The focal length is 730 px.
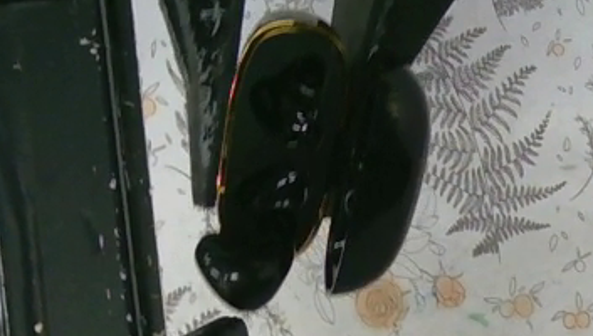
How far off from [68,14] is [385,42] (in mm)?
321

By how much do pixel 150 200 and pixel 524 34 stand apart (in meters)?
0.236

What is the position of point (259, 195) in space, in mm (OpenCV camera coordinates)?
(-7, 6, 157)

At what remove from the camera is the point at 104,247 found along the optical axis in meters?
0.413

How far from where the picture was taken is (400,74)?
147 millimetres

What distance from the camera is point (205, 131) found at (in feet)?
0.548

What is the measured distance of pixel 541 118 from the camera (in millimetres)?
419

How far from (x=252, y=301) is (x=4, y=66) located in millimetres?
326

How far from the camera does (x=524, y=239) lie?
0.405 m

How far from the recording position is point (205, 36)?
15.3cm

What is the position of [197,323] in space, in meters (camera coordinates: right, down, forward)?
(-0.051, 0.084, 0.403)

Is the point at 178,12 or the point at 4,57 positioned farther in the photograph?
the point at 4,57

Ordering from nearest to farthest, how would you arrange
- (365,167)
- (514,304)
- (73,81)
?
(365,167), (514,304), (73,81)

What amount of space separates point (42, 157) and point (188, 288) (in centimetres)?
10.3

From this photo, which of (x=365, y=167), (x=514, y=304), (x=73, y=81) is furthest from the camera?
(x=73, y=81)

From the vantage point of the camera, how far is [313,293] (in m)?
0.404

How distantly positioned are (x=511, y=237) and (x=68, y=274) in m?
0.241

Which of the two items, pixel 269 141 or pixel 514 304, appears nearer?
pixel 269 141

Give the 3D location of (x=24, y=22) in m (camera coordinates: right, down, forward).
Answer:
(-0.141, -0.076, 0.438)

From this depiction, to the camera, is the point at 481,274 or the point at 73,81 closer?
the point at 481,274

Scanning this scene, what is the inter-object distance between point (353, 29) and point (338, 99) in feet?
0.065

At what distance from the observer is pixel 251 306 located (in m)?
0.151

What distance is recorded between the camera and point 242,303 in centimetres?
15.1
